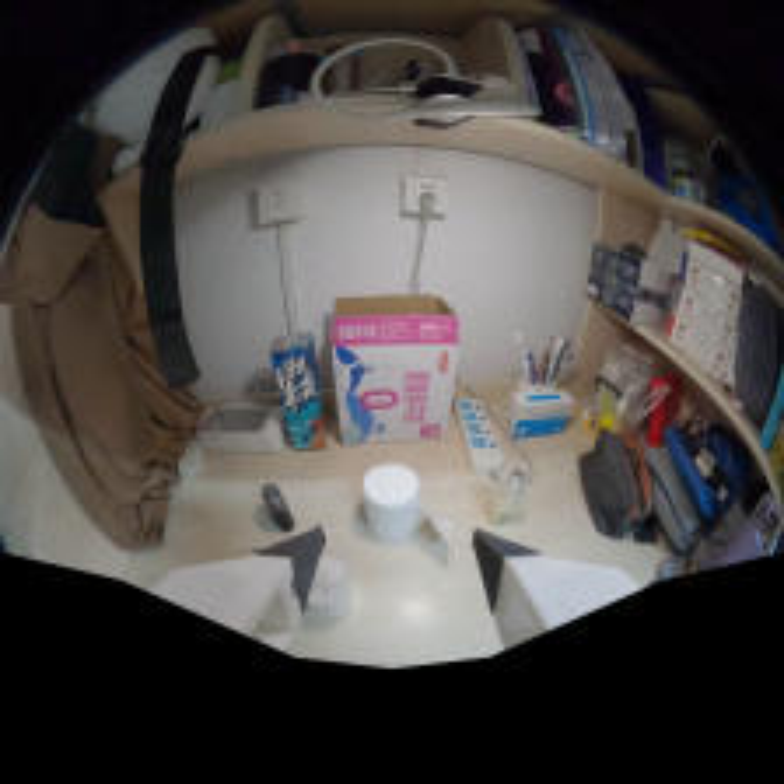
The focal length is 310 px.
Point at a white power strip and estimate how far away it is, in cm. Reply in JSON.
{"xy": [484, 456], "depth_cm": 56.4}
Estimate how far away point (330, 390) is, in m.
0.770
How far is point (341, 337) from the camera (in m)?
0.495
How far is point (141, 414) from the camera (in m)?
0.391
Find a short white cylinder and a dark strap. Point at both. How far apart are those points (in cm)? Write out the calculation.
Short white cylinder: pixel (390, 495), depth ≈ 40.5 cm
Dark strap: pixel (173, 334), depth ≈ 29.7 cm
Gap across the image ≈ 33.9 cm
Depth gap = 40.5 - 29.7 = 10.8 cm
Distance = √(gap across the image² + depth gap²) = √(33.9² + 10.8²) = 35.6 cm
